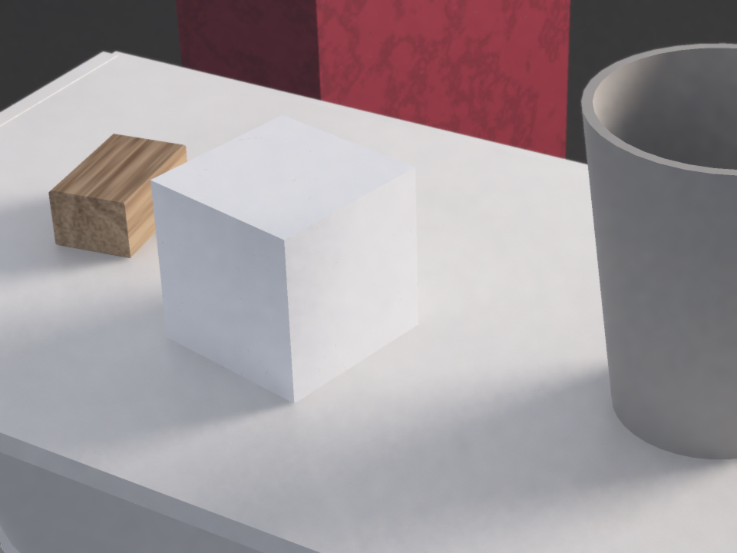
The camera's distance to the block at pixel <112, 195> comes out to 59.5cm.
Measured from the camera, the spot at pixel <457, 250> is 60.0cm away.
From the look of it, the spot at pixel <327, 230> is 51.1cm from the camera.
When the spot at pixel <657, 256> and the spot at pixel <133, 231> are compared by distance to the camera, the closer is the spot at pixel <657, 256>.
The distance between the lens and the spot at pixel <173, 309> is 55.0cm.
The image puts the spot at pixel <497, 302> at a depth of 57.1cm.
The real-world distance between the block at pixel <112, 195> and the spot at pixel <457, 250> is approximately 11.6cm.
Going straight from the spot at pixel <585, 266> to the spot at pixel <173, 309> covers 13.6cm.
